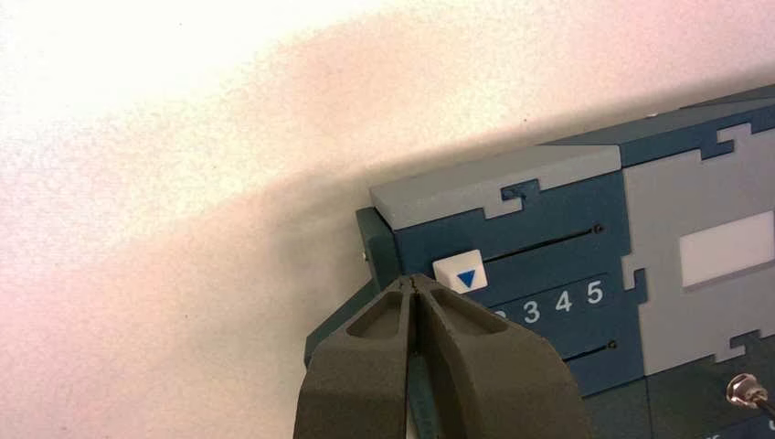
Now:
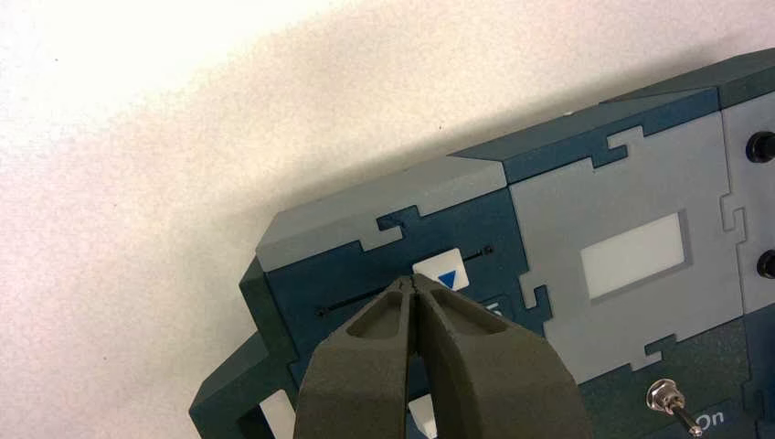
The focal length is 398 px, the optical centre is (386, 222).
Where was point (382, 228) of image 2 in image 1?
[505, 198]
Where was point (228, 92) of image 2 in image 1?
[333, 68]
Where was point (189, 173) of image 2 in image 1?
[288, 142]
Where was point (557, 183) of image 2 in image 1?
[667, 171]
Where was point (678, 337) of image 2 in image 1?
[762, 334]
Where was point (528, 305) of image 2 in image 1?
[627, 287]
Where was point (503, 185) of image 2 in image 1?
[617, 167]
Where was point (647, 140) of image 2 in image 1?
[753, 137]
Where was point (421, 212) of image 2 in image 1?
[541, 186]
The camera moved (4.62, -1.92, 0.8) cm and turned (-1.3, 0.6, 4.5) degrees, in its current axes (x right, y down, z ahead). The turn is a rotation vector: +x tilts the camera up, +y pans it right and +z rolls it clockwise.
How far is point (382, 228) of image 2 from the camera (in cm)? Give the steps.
Match in image 1: (505, 198)
Lens distortion: small
With the camera's turn undone = (505, 198) rotated by (1.3, -0.6, -4.5) degrees = (498, 180)
Disparity in x = 498 − 382 = 116 px
Pixels from centre = 498 − 386 = 112 px
Depth = (focal length × move right − pixels from centre × move ahead) ÷ disparity = (398 × 4.62 − 112 × 0.8) ÷ 116 = (1838.76 − 89.6) ÷ 116 = 1749.16 ÷ 116 = 15.1 cm
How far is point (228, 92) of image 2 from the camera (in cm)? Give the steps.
Match in image 1: (333, 68)
Lens distortion: small
With the camera's turn undone = (333, 68) rotated by (1.3, -0.6, -4.5) degrees = (316, 62)
Disparity in x = 316 − 228 = 88 px
Pixels from centre = 316 − 386 = -70 px
Depth = (focal length × move right − pixels from centre × move ahead) ÷ disparity = (398 × 4.62 − (-70) × 0.8) ÷ 88 = (1838.76 − (-56)) ÷ 88 = 1894.76 ÷ 88 = 21.5 cm
